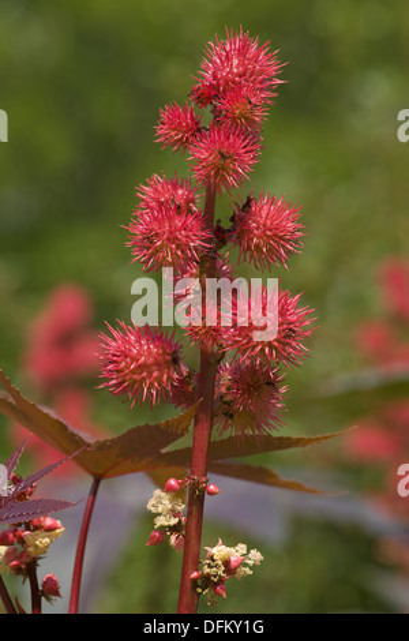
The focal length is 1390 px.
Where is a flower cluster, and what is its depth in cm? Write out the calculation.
Pixel: (207, 311)
Edges: (191, 610), (228, 33)
Span in pixels = √((228 − 191)² + (610 − 33)²) = 578 px
True span ≈ 20.1 cm
Depth = focal length × true span / span in pixels = 1390 × 20.1 / 578 = 48.3 cm
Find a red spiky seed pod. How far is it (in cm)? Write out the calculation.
Pixel: (139, 363)
Edges: (101, 338), (171, 383)
Span in pixels = √((171 − 101)² + (383 − 338)²) = 83 px
True span ≈ 2.9 cm
Depth = focal length × true span / span in pixels = 1390 × 2.9 / 83 = 48.6 cm
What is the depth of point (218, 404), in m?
0.49
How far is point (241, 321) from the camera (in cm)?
46.6
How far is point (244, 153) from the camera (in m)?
0.48
